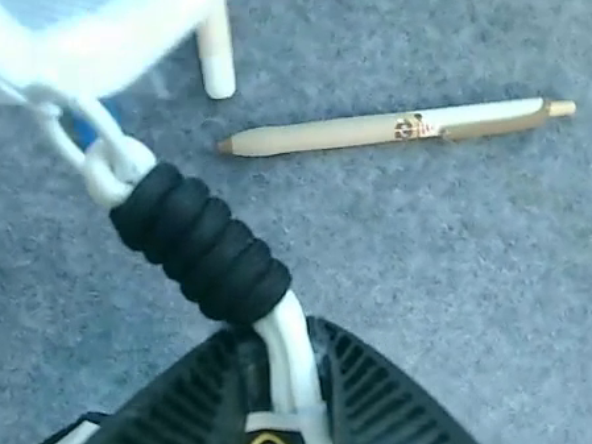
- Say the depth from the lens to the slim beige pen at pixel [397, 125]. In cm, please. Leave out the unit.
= 23.3
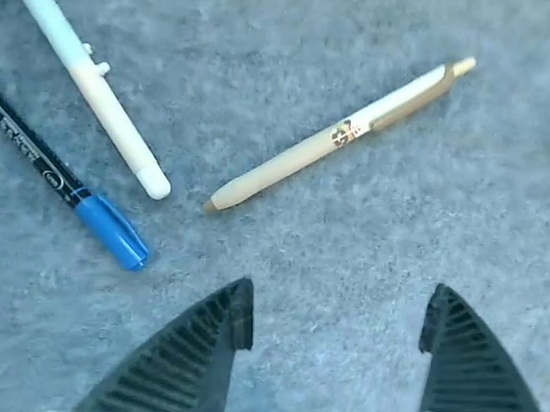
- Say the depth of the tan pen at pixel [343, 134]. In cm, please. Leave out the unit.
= 20.6
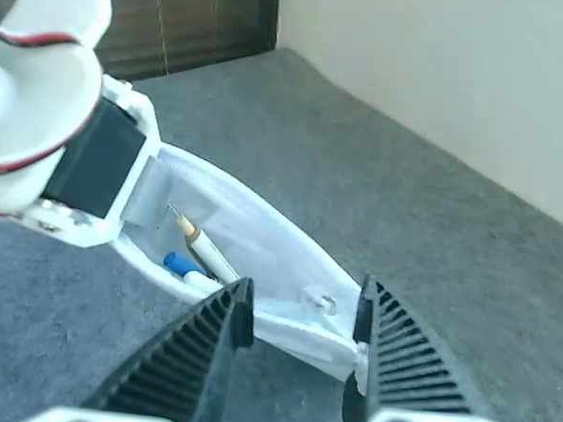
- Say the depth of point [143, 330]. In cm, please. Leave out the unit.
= 32.7
